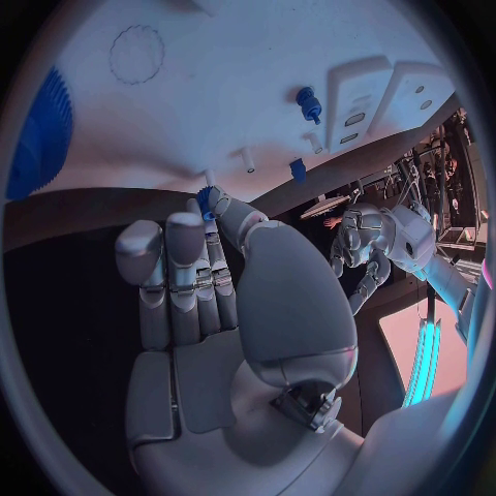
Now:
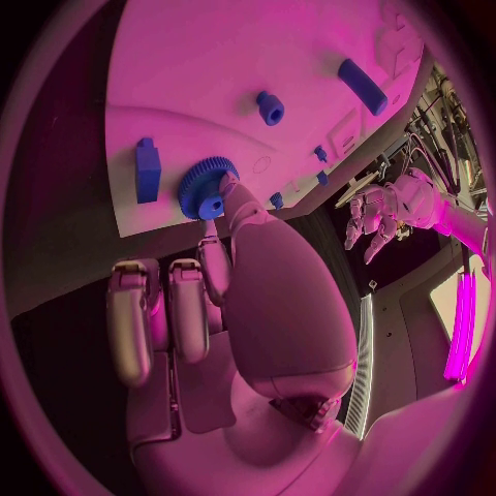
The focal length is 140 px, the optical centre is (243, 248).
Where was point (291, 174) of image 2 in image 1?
[244, 133]
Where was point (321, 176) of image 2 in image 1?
[298, 167]
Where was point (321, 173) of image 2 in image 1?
[298, 162]
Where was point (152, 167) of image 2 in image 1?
moved
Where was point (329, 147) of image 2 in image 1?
[323, 112]
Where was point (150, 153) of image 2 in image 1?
moved
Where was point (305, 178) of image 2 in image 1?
[271, 158]
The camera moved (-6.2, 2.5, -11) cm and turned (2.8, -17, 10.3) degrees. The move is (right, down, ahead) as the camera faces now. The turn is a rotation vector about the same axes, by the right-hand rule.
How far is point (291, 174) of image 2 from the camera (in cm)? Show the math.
Match in image 1: (244, 133)
Lens distortion: too large to triangulate
Estimated depth ~ 21.2 cm
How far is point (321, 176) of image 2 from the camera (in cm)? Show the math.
Match in image 1: (298, 167)
Lens distortion: too large to triangulate
Estimated depth ~ 26.2 cm
